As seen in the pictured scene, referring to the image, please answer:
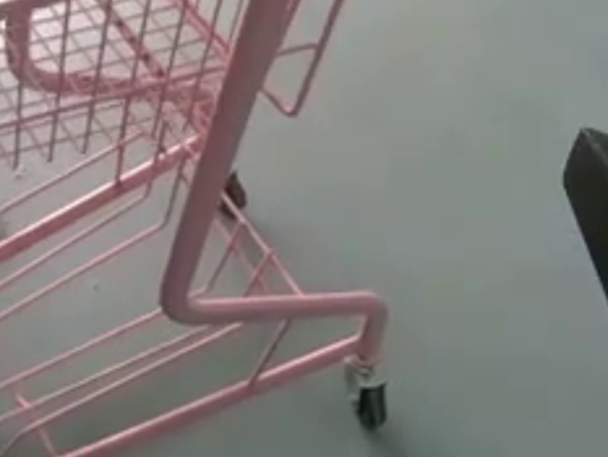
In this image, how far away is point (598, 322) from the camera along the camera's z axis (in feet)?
4.334

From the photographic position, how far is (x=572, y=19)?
176.7 centimetres

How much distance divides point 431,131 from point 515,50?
0.951 ft

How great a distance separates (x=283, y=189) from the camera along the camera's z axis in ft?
4.619

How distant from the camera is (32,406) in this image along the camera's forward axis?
42.86 inches

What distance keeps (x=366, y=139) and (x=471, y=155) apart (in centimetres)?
17.6

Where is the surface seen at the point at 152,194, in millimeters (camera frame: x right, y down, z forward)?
(-241, -54, 1332)

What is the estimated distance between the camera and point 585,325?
131.9cm

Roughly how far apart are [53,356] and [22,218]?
26.7 centimetres

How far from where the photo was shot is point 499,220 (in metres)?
1.423

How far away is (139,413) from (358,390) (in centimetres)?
28.5

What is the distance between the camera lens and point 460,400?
3.981 ft

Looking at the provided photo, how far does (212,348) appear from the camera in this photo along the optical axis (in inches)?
46.67

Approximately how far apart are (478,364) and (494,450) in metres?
0.127

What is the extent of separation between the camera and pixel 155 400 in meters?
1.130

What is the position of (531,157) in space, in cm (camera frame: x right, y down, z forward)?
(37.4, -12.1, 151.8)

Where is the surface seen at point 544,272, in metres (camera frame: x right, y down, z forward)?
(0.354, 0.065, 1.371)
